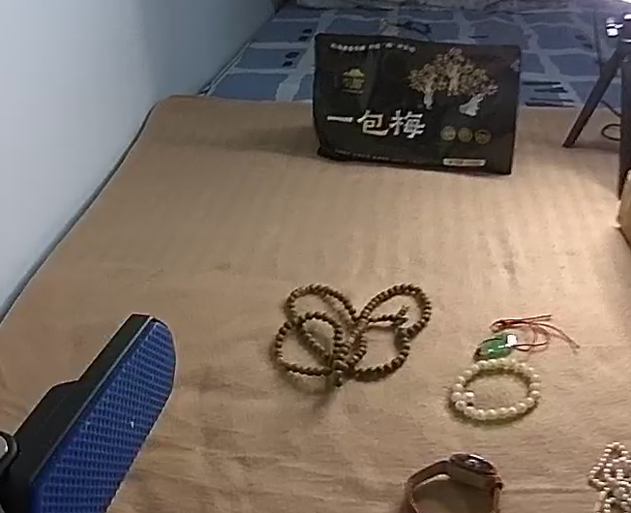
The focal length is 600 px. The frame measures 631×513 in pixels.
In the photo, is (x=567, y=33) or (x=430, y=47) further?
(x=567, y=33)

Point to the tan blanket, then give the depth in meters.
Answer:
(239, 260), 0.548 meters

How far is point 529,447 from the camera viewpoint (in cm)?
36.5

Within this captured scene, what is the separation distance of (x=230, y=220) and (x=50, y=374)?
9.67 inches

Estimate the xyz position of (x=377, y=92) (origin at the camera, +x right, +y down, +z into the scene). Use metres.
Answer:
(0.068, -0.182, 0.644)

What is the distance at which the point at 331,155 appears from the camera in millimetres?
695

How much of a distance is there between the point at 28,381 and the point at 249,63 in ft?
2.49

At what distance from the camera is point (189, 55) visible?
89.4 centimetres

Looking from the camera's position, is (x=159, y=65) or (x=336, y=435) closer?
(x=336, y=435)

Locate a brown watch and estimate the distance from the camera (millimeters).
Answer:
[454,497], 344 millimeters

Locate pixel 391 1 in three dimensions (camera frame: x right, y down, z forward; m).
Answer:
(0.165, -0.583, 1.272)

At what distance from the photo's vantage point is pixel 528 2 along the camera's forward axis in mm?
1231

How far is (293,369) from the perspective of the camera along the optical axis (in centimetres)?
43.5

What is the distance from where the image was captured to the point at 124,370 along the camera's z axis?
10.0cm

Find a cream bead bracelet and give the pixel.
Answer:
(495,389)

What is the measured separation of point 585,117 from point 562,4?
769 millimetres

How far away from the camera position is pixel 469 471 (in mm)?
343

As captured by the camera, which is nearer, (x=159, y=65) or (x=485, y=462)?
(x=485, y=462)

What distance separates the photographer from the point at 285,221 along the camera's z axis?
596 mm

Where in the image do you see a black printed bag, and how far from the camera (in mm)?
(415, 115), 643 mm

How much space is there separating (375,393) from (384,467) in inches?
2.50

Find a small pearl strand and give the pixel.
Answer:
(621, 486)
